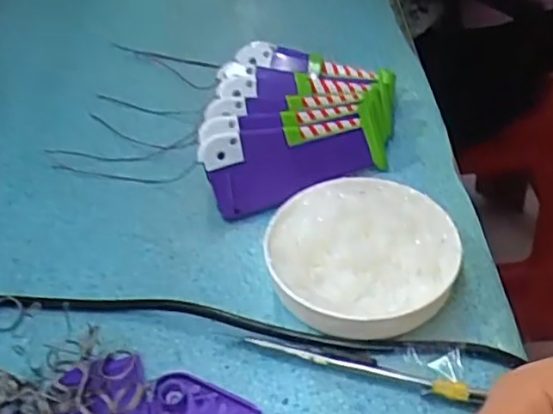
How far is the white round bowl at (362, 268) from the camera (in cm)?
37.4
